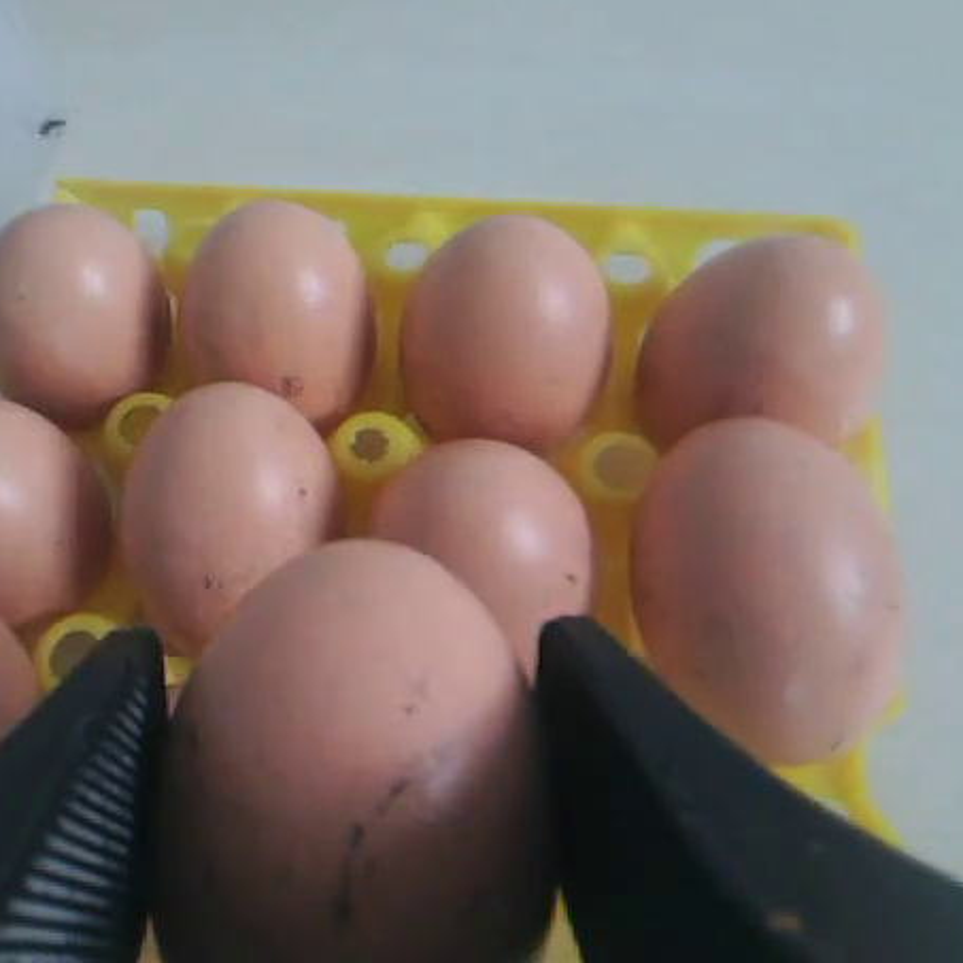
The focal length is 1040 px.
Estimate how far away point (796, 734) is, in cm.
15.9
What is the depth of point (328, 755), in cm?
9.0
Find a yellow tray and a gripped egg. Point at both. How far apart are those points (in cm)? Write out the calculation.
Yellow tray: at (655, 226), depth ≈ 24.0 cm
Gripped egg: at (351, 796), depth ≈ 8.9 cm
Offset across the image ≈ 10.4 cm
Depth offset = 24.0 - 8.9 = 15.1 cm
Distance = √(offset across the image² + depth offset²) = √(10.4² + 15.1²) = 18.3 cm
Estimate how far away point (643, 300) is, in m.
0.215
